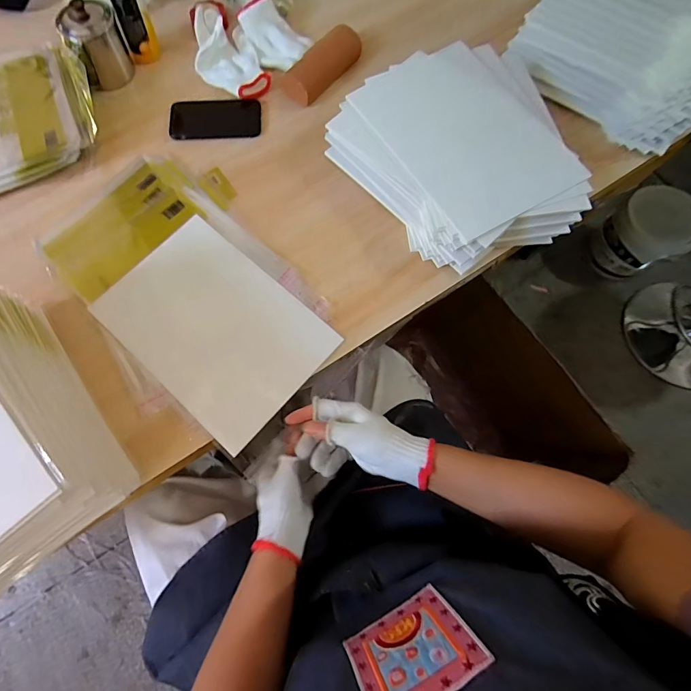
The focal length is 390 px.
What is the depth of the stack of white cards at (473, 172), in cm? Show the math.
Edges: (416, 52), (536, 245)
Real size across the line of sight ≈ 34.0 cm
Apparent size = √((536 − 416)² + (245 − 52)²) = 227 px
Distance = focal length × real size ÷ apparent size = 390 × 34.0 ÷ 227 = 58.4 cm
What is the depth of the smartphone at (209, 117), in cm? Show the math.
Edges: (169, 121), (261, 118)
Real size across the line of sight ≈ 15.4 cm
Apparent size = √((261 − 169)² + (121 − 118)²) = 92 px
Distance = focal length × real size ÷ apparent size = 390 × 15.4 ÷ 92 = 65.3 cm
